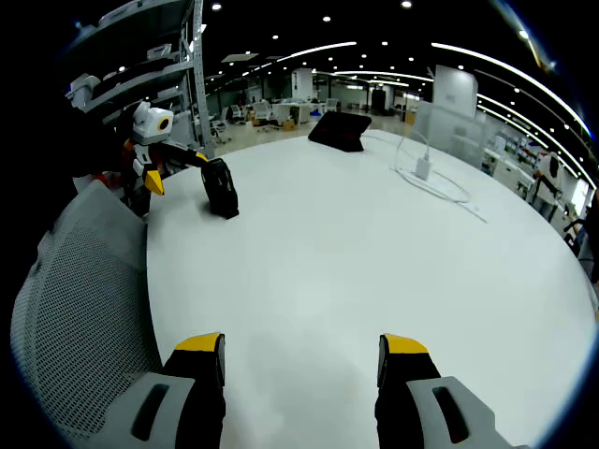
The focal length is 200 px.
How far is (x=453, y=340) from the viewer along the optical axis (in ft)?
0.457

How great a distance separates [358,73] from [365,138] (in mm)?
5521

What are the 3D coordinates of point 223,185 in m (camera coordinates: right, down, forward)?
(-0.130, -0.087, 0.305)

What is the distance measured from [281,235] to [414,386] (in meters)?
0.236

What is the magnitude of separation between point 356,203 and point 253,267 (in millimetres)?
196

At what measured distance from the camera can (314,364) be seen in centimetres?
14.4

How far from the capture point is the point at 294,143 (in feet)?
1.941

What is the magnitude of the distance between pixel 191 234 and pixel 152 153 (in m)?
0.211

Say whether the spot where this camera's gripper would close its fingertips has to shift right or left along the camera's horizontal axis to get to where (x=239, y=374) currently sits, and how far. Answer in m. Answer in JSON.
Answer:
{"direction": "left", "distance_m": 0.058}

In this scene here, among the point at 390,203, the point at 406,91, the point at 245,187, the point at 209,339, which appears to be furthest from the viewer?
the point at 406,91

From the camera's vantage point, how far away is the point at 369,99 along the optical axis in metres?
4.270

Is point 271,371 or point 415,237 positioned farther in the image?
point 415,237

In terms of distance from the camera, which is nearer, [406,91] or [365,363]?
[365,363]

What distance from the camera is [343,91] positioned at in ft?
14.393

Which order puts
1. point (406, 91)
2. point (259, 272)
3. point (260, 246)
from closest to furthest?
1. point (259, 272)
2. point (260, 246)
3. point (406, 91)

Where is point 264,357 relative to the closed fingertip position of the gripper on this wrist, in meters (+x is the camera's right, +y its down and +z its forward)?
(-0.036, 0.043, 0.023)

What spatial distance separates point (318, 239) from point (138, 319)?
0.263 metres

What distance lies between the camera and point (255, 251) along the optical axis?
0.245 meters

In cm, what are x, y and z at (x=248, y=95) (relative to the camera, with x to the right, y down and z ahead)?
(-155.1, -418.1, 459.7)

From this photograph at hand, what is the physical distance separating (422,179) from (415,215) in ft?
0.619

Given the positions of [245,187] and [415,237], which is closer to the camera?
[415,237]

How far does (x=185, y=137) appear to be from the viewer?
1193 mm

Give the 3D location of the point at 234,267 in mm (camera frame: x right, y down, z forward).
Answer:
(-80, 35, 226)

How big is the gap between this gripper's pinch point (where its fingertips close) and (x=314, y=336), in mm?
48

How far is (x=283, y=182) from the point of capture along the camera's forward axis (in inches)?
14.96

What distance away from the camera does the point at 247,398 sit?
12.0 centimetres

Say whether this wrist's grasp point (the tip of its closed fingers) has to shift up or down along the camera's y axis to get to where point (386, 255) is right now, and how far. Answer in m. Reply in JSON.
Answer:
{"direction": "up", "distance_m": 0.039}
